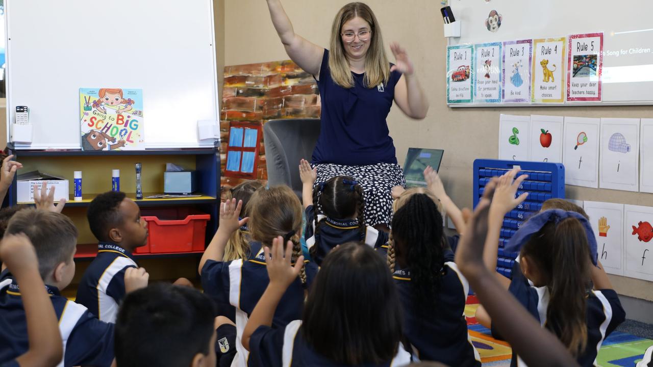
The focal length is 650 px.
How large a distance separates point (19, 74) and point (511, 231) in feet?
8.34

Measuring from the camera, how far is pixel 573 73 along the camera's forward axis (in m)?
3.04

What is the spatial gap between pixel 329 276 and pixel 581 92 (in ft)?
7.38

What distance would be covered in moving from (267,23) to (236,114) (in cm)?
87

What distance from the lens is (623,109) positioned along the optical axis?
9.42 feet

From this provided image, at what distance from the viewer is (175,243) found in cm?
336

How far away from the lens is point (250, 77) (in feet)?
18.5

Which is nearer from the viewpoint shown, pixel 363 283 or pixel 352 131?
pixel 363 283

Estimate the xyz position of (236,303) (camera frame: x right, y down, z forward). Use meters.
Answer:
(-0.25, 0.33, 1.79)

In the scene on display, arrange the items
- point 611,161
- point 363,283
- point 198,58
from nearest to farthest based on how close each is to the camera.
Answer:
point 363,283
point 611,161
point 198,58

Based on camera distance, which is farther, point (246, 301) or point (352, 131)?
point (352, 131)

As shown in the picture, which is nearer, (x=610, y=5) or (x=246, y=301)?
(x=246, y=301)

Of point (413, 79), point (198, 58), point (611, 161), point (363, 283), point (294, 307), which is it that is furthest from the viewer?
point (198, 58)

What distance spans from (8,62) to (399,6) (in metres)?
2.27

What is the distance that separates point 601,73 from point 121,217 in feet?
7.04

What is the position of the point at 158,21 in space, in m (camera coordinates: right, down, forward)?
(-0.90, -0.87, 3.52)

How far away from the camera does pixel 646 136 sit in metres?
2.79

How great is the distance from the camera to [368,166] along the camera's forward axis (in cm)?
255

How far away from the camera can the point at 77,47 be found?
335 cm

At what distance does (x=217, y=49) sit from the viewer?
19.9ft

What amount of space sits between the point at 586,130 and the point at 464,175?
2.64ft

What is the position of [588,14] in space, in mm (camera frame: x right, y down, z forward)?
(1185, -764, 2951)

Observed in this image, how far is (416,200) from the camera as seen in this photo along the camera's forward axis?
170cm
